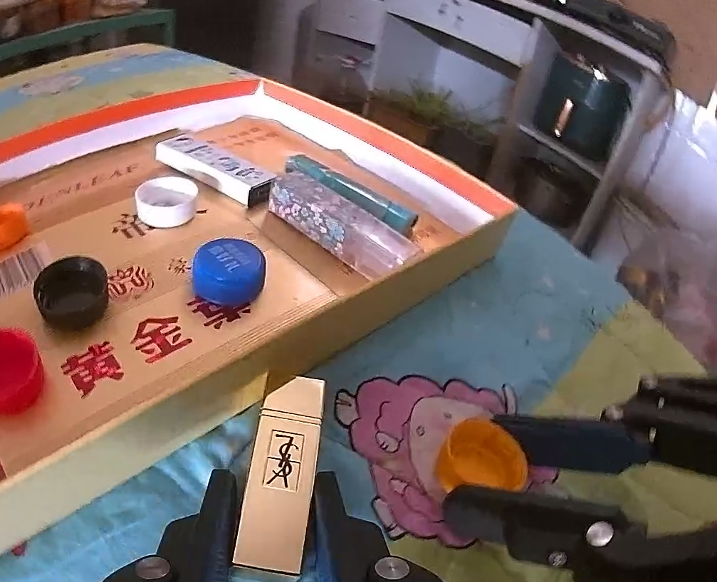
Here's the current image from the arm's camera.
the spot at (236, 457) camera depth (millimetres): 123
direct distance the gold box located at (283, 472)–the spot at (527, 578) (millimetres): 89
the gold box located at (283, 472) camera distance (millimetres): 107
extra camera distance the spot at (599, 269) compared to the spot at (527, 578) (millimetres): 168
